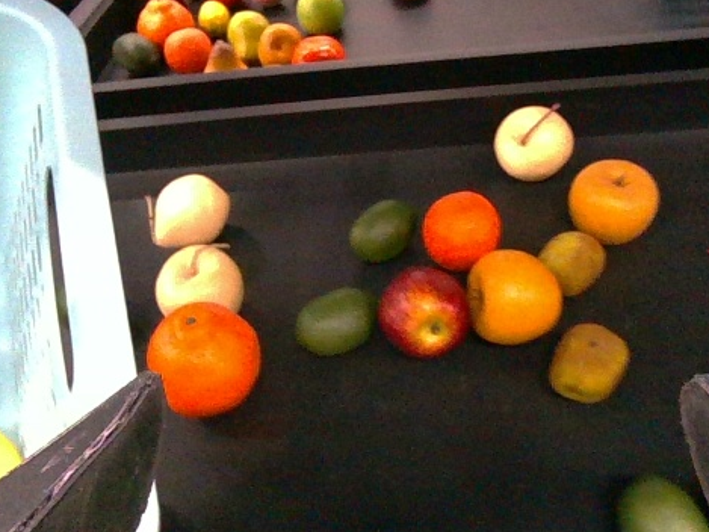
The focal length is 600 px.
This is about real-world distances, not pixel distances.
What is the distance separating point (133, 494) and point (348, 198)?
0.673 metres

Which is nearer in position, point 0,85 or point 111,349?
point 111,349

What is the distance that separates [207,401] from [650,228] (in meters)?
0.493

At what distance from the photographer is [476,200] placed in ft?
2.021

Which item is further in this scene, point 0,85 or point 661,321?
point 661,321

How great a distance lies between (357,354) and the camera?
0.579 metres

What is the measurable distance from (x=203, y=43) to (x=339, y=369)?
2.277ft

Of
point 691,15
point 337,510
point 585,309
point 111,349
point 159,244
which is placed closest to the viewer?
point 111,349

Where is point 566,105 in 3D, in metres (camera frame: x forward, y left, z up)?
(0.729, -0.260, 0.198)

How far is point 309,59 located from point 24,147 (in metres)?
0.635

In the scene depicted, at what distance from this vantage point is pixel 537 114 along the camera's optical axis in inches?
27.17

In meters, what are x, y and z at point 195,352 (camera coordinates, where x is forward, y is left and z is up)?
(0.496, 0.130, -0.071)

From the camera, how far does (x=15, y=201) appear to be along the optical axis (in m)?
0.367

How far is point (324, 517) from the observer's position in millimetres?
484

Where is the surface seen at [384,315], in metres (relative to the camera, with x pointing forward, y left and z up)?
(0.556, -0.028, -0.045)

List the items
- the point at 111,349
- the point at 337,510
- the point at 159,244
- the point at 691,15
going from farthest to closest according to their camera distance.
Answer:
the point at 691,15 → the point at 159,244 → the point at 337,510 → the point at 111,349

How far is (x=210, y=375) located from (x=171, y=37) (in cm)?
73.1

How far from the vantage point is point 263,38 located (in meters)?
0.975

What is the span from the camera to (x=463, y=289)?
562 millimetres

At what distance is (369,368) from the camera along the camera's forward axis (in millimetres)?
567

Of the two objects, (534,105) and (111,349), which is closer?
(111,349)

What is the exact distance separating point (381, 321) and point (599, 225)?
0.250 m

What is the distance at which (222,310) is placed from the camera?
0.538 meters
